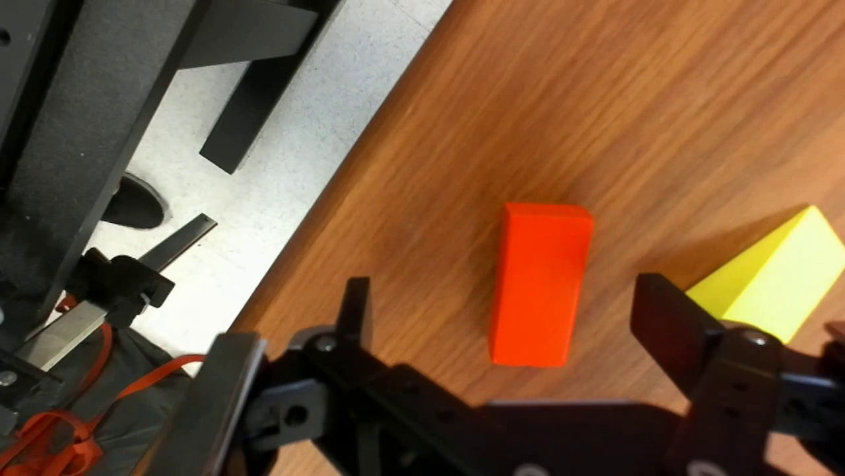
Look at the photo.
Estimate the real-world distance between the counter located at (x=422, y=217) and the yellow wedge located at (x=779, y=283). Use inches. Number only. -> 5.0
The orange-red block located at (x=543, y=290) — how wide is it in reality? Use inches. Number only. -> 1.2
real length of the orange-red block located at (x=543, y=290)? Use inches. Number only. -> 2.5
